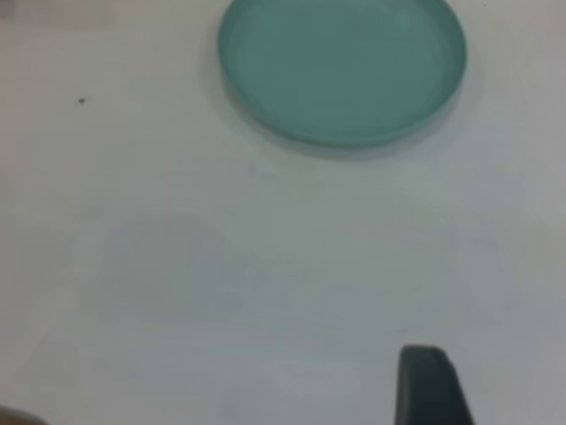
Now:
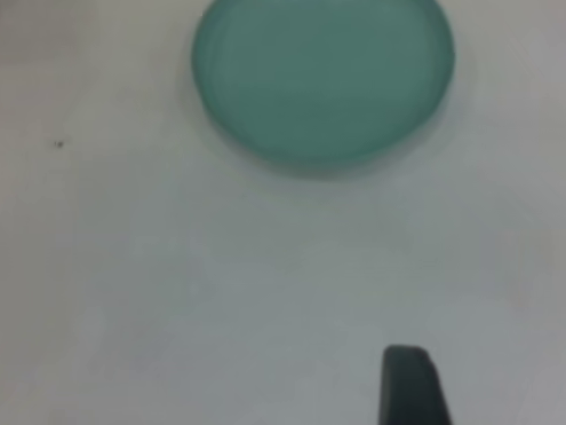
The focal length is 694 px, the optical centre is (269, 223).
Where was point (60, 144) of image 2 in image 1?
[81, 100]
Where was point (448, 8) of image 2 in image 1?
[463, 22]
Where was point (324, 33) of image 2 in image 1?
[344, 30]
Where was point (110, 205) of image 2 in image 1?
[124, 159]
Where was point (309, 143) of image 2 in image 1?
[322, 123]
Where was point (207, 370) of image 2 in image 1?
[203, 317]
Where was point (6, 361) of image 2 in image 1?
[4, 290]
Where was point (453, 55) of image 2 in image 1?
[465, 58]
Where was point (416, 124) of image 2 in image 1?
[426, 115]
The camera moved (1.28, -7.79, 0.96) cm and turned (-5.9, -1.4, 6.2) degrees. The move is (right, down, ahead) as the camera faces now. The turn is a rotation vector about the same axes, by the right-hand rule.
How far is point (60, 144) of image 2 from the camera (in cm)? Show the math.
In image 1: (81, 100)
Lens distortion: small
Without the rotation = (81, 100) rotated by (5.9, 1.4, -6.2) degrees = (79, 47)
Parallax in y = 47 − 144 = -97 px
Pixels from centre = 47 − 223 = -176 px
Depth = (focal length × move down − pixels from centre × move ahead) / parallax = (694 × (-7.79) − (-176) × 0.96) / (-97) = (-5406.26 − (-168.96)) / (-97) = -5237.3 / (-97) = 54.0 cm
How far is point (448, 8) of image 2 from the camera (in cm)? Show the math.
In image 1: (463, 22)
Lens distortion: small
Without the rotation = (463, 22) rotated by (5.9, 1.4, -6.2) degrees = (461, -82)
Parallax in y = -82 − 8 = -90 px
Pixels from centre = -82 − 223 = -305 px
Depth = (focal length × move down − pixels from centre × move ahead) / parallax = (694 × (-7.79) − (-305) × 0.96) / (-90) = (-5406.26 − (-292.8)) / (-90) = -5113.46 / (-90) = 56.8 cm
